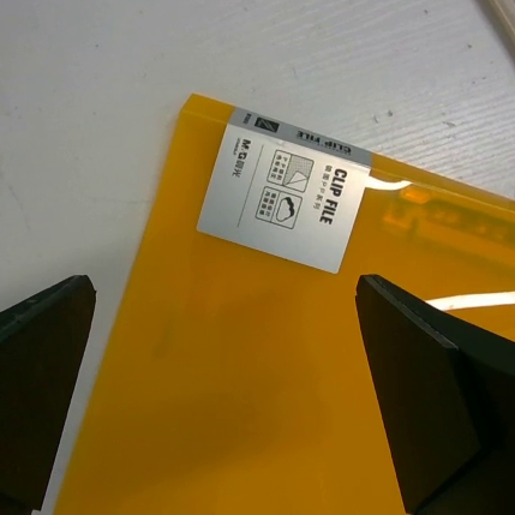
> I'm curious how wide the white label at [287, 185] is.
2.7 inches
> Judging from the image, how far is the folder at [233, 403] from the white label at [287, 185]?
4.3 inches
